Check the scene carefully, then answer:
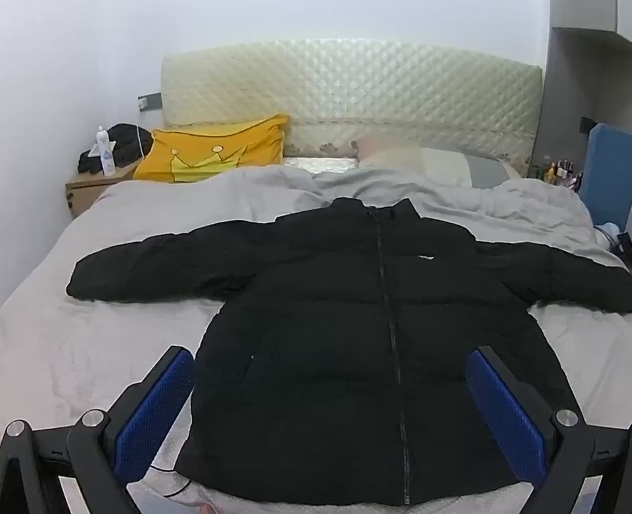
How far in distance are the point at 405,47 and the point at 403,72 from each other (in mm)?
116

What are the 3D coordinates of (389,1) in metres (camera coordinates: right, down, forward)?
(0.303, -1.097, 1.057)

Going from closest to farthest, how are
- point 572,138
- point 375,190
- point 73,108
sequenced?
point 375,190
point 73,108
point 572,138

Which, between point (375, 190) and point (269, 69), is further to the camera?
point (269, 69)

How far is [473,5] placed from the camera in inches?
40.25

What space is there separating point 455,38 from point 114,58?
1642 mm

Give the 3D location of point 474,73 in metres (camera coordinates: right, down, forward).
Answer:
(0.697, -0.815, 1.157)

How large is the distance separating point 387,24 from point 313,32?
322mm

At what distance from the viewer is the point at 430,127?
4.347 feet

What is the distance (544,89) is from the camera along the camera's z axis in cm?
115.6

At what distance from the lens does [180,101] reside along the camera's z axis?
1252 millimetres

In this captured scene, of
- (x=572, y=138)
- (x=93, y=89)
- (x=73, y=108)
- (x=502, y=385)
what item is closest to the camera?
(x=502, y=385)

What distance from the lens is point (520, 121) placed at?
4.171 feet

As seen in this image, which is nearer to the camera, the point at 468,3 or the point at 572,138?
the point at 468,3

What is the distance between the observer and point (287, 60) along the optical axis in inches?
46.21

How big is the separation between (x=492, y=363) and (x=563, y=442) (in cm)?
4.3

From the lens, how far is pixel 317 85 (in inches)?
48.79

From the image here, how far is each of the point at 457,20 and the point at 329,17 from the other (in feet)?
1.910

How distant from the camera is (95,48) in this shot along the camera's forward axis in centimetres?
111.7

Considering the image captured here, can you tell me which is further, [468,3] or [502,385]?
[468,3]

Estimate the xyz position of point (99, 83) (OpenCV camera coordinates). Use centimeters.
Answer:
(-108.3, -84.9, 118.0)

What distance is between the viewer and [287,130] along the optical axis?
4.444 feet

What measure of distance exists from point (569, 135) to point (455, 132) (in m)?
0.741
